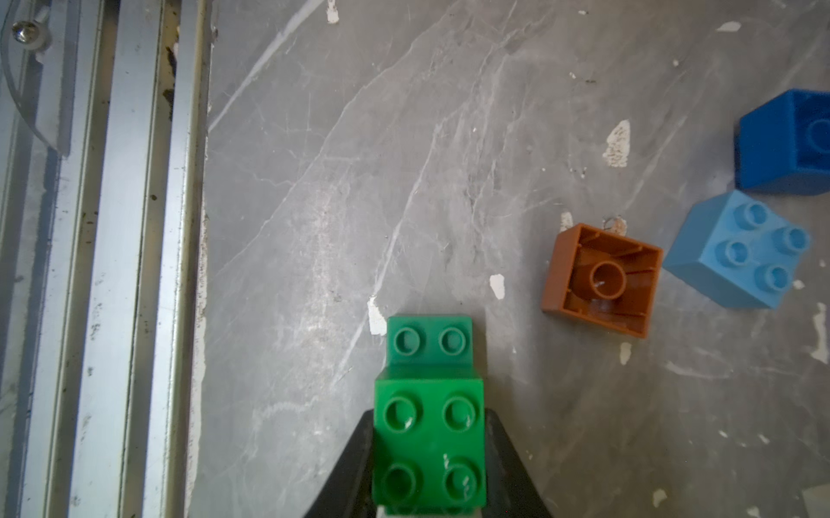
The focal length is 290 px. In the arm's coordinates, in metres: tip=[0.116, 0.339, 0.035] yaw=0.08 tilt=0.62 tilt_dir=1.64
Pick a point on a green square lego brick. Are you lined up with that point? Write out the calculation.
Green square lego brick: at (429, 444)
Where the gripper would land, going straight down: (426, 426)
Offset right in the picture ≈ 0.001 m
Offset up in the picture ≈ 0.001 m
Picture right, in the arm's axes = (cos(yaw), sin(yaw)) = (cos(0.08), sin(0.08)) = (0.997, 0.080)
Picture up, in the arm's axes = (-sin(yaw), cos(yaw)) = (-0.080, 0.997)
Move = offset right · picture right + offset up · picture up = 0.001 · (0.997, 0.080) + 0.001 · (-0.080, 0.997) = (0.001, 0.001) m
Goal = tip + move = (0.116, 0.339) + (0.001, 0.001) = (0.117, 0.340) m
Length of the move = √(0.001² + 0.001²) = 0.001 m
Lined up (within 0.02 m)? 0.001 < 0.02, so yes
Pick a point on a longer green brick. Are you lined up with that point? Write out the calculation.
Longer green brick: at (429, 340)
Where the gripper would land, going straight down: (426, 426)
Offset right in the picture ≈ 0.001 m
Offset up in the picture ≈ 0.025 m
Picture right, in the arm's axes = (cos(yaw), sin(yaw)) = (cos(0.08), sin(0.08)) = (0.997, 0.080)
Picture up, in the arm's axes = (-sin(yaw), cos(yaw)) = (-0.080, 0.997)
Move = offset right · picture right + offset up · picture up = 0.001 · (0.997, 0.080) + 0.025 · (-0.080, 0.997) = (-0.001, 0.025) m
Goal = tip + move = (0.116, 0.339) + (-0.001, 0.025) = (0.115, 0.364) m
Length of the move = √((-0.001)² + 0.025²) = 0.025 m
Lined up (within 0.02 m)? 0.025 ≥ 0.02, so no
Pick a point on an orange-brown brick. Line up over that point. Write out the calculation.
Orange-brown brick: at (601, 280)
Where the gripper would land, going straight down: (426, 426)
Offset right in the picture ≈ 0.068 m
Offset up in the picture ≈ 0.046 m
Picture right, in the arm's axes = (cos(yaw), sin(yaw)) = (cos(0.08), sin(0.08)) = (0.997, 0.080)
Picture up, in the arm's axes = (-sin(yaw), cos(yaw)) = (-0.080, 0.997)
Move = offset right · picture right + offset up · picture up = 0.068 · (0.997, 0.080) + 0.046 · (-0.080, 0.997) = (0.064, 0.051) m
Goal = tip + move = (0.116, 0.339) + (0.064, 0.051) = (0.180, 0.390) m
Length of the move = √(0.064² + 0.051²) = 0.082 m
Lined up before the move (within 0.02 m)? 0.082 ≥ 0.02, so no
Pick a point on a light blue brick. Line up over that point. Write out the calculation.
Light blue brick: at (741, 251)
Where the gripper would land, going straight down: (426, 426)
Offset right in the picture ≈ 0.120 m
Offset up in the picture ≈ 0.057 m
Picture right, in the arm's axes = (cos(yaw), sin(yaw)) = (cos(0.08), sin(0.08)) = (0.997, 0.080)
Picture up, in the arm's axes = (-sin(yaw), cos(yaw)) = (-0.080, 0.997)
Move = offset right · picture right + offset up · picture up = 0.120 · (0.997, 0.080) + 0.057 · (-0.080, 0.997) = (0.115, 0.066) m
Goal = tip + move = (0.116, 0.339) + (0.115, 0.066) = (0.231, 0.405) m
Length of the move = √(0.115² + 0.066²) = 0.133 m
Lined up before the move (within 0.02 m)? 0.133 ≥ 0.02, so no
